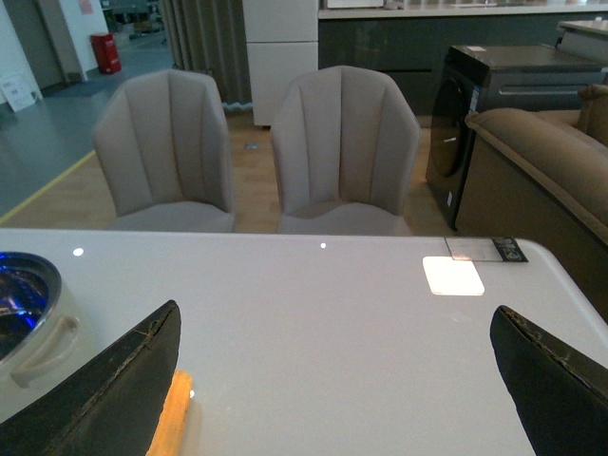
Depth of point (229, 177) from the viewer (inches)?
Around 49.7 inches.
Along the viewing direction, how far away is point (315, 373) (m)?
Around 0.490 metres.
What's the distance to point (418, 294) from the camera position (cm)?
Around 61.8 centimetres.
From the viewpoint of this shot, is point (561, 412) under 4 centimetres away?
No.
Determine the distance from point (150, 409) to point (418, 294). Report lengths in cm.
Around 58.1 centimetres.
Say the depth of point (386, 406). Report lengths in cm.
Around 45.4 centimetres.
